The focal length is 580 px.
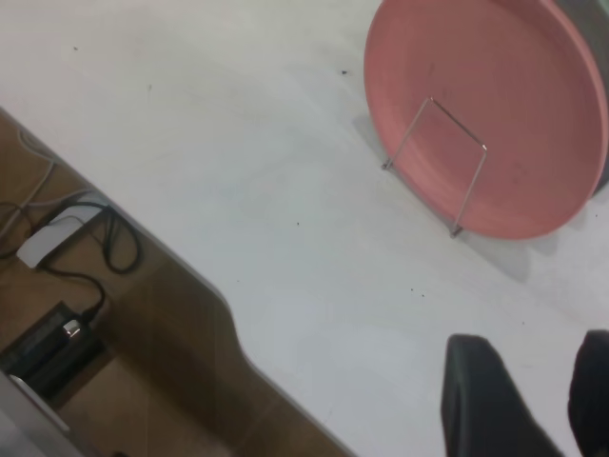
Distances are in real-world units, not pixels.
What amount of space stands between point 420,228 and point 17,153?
4.270 feet

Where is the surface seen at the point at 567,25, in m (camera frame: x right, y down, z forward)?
(0.147, -0.114, 0.320)

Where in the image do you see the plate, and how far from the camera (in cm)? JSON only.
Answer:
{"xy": [495, 85], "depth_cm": 39.0}

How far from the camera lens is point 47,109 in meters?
0.503

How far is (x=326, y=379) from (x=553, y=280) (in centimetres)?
20.0

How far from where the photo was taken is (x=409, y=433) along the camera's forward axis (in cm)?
40.0

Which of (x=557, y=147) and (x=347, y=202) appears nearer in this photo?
(x=557, y=147)

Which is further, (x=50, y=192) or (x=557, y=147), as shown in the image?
(x=50, y=192)

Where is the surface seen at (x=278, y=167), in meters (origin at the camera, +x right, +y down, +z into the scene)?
(-0.018, -0.056, 0.494)

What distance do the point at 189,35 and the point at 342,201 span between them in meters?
0.226

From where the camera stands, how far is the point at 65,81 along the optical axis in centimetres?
51.9

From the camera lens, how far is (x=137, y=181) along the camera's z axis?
477 millimetres

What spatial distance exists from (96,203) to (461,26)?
1194 mm

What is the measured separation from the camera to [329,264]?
0.455m

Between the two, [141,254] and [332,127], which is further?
[141,254]

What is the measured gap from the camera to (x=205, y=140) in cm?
50.1

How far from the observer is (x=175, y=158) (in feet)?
1.609

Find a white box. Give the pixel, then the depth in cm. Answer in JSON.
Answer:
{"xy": [47, 238], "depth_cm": 136.2}

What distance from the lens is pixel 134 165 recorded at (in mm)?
484
